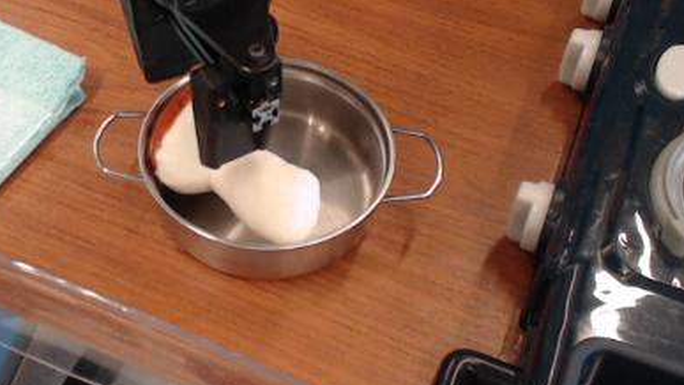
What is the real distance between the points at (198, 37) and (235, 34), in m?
0.030
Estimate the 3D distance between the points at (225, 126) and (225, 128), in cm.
0.1
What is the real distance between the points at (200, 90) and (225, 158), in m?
0.035
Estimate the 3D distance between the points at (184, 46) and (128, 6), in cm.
3.2
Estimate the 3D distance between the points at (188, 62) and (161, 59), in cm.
1.3
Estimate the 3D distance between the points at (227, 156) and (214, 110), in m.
0.037
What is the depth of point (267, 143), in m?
0.389
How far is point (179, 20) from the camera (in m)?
0.382
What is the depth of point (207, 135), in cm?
37.1
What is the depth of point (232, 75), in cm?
35.0
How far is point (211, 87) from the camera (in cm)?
34.9
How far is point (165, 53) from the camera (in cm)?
41.8
